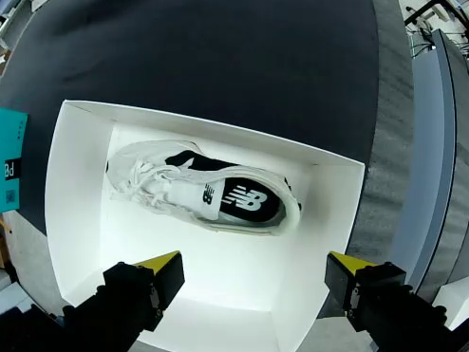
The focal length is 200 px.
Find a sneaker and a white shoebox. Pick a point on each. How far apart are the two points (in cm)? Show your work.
Sneaker: at (167, 175), depth ~ 22.5 cm
White shoebox: at (245, 307), depth ~ 33.1 cm
Difference in the image plane ~ 26.8 cm
Depth difference = 33.1 - 22.5 = 10.6 cm
Total distance = sqrt(difference in the image plane**2 + depth difference**2) = sqrt(26.8**2 + 10.6**2) = 28.8 cm
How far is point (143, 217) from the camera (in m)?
0.306
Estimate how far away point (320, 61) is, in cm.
31.9
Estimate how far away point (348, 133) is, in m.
0.332
